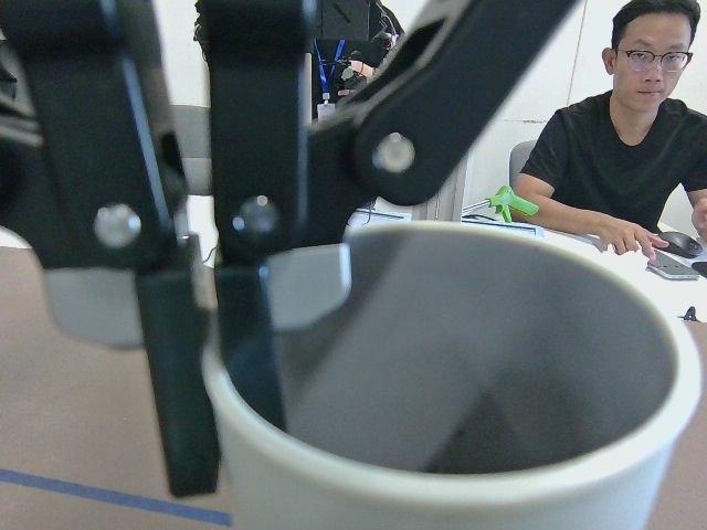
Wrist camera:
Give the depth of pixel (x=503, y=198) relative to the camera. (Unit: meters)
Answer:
1.204m, roughly.
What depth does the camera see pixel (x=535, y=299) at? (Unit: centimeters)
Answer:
The camera is 12.3cm from pixel (x=535, y=299).
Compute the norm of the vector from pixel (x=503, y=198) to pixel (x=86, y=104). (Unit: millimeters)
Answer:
I'd say 1210mm.
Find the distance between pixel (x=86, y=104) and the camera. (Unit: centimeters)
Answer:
The camera is 6.3cm from pixel (x=86, y=104).
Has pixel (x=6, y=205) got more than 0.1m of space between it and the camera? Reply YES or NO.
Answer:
NO
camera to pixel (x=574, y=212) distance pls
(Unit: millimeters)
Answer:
The camera is 1219mm from pixel (x=574, y=212).
